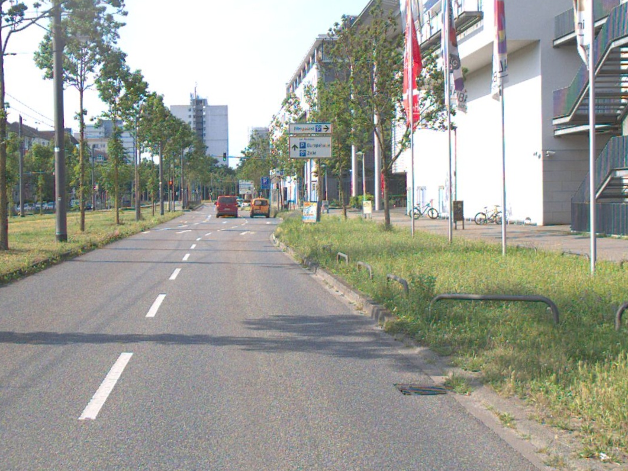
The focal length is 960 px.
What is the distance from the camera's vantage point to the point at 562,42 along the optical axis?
1751 inches

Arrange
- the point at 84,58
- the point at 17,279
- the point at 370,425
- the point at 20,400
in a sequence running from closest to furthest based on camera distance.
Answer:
the point at 370,425 < the point at 20,400 < the point at 17,279 < the point at 84,58

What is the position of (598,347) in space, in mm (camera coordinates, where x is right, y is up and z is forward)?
(2631, -985, 9126)

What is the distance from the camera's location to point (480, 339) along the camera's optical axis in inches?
398

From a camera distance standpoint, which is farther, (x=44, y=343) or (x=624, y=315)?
(x=624, y=315)

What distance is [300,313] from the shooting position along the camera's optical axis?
13512 mm

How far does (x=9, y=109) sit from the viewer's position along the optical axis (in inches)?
918

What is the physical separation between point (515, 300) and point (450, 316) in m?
0.80

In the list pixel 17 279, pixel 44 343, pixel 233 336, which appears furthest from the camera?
pixel 17 279

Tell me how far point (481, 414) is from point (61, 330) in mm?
5730

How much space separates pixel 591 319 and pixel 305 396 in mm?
4784

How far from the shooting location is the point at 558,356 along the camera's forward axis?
29.0 feet

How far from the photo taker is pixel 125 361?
9.05m

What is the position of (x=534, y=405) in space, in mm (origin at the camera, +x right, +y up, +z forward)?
(1648, -1214, 7342)

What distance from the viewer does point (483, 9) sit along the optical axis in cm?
4692

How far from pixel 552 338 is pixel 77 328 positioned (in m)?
5.46

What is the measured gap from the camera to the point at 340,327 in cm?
1210

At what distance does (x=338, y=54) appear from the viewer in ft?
117

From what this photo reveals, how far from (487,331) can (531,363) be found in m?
1.87

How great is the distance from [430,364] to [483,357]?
51cm

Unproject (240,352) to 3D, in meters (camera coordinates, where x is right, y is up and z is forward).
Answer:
(-0.76, -1.15, 9.84)

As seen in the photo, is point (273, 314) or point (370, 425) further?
point (273, 314)

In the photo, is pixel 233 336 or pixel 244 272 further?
pixel 244 272
